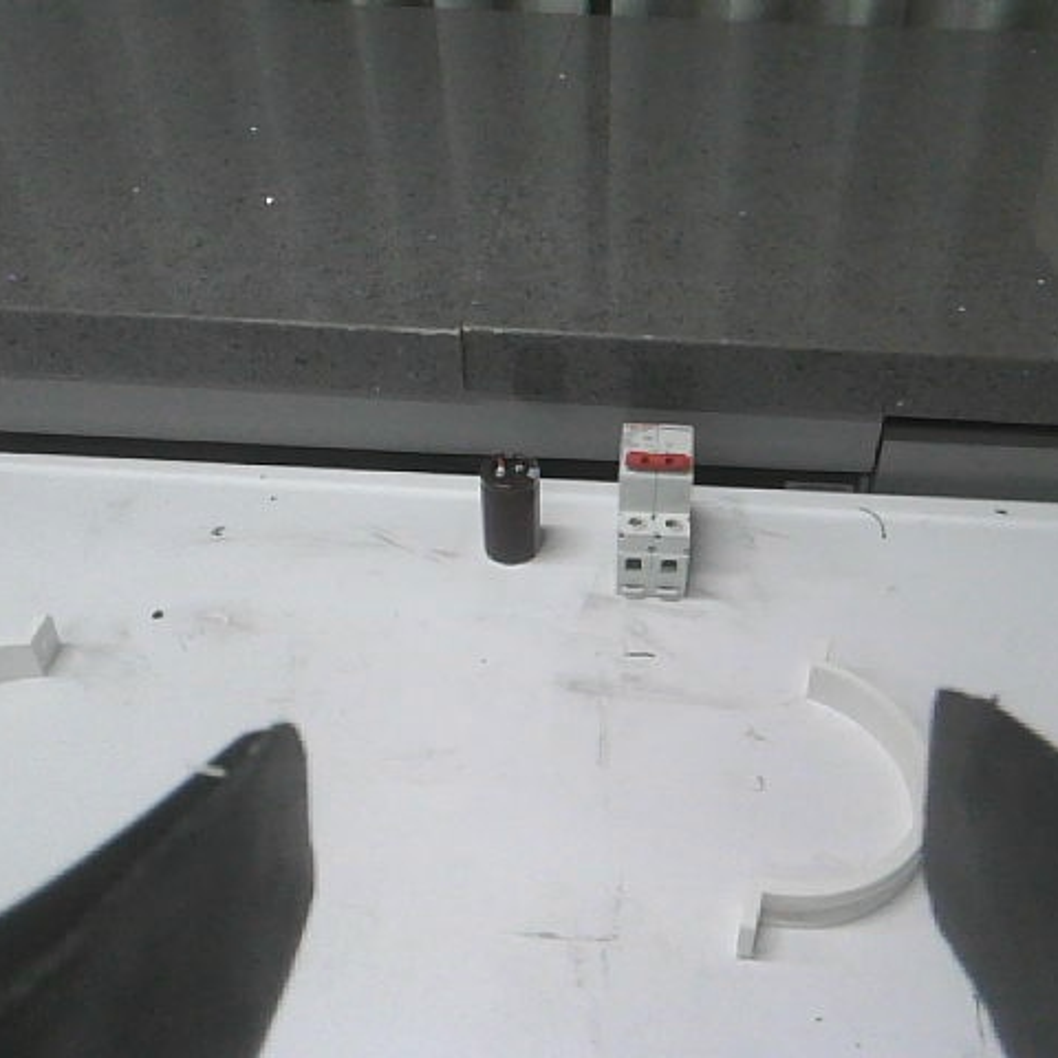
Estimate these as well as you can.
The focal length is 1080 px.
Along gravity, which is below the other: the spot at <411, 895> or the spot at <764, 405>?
the spot at <411, 895>

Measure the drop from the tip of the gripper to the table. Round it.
about 27 centimetres

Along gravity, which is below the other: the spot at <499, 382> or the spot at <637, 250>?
the spot at <499, 382>

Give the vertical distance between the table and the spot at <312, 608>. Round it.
about 0 centimetres

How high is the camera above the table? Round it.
about 37 centimetres

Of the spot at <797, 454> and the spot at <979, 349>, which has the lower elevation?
the spot at <797, 454>

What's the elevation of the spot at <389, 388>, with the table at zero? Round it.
about 6 centimetres

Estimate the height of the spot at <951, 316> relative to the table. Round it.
about 10 centimetres

